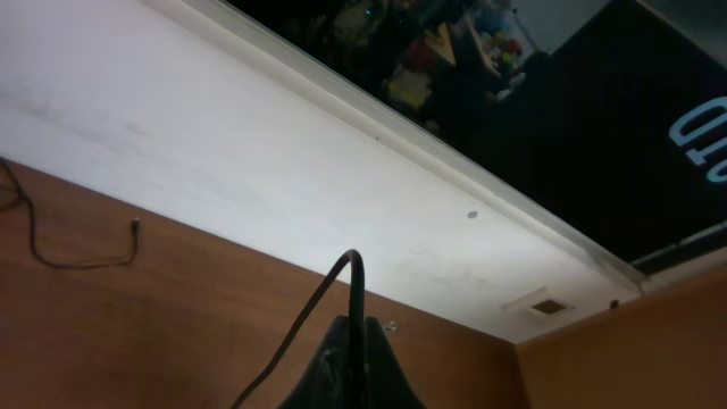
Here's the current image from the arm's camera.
Compute the depth difference, the point at x=693, y=339 minus the point at x=290, y=182.
Options: 3.3in | 6.8in | 4.7in | 9.8in
6.8in
Work out whether the point at x=431, y=299 or the point at x=552, y=69 is the more distant one.
Options: the point at x=431, y=299 | the point at x=552, y=69
the point at x=431, y=299
At what distance from the camera does the point at x=332, y=306 appear?
Options: 241.9in | 121.5in | 61.0in | 30.7in
30.7in
What depth does the camera see the point at x=265, y=209 at?
Options: 25.6in | 13.6in
25.6in
Measure the point at x=332, y=306 to the point at x=431, y=299, straight line.
Options: 10.1in | 6.4in | 4.1in | 2.6in
10.1in
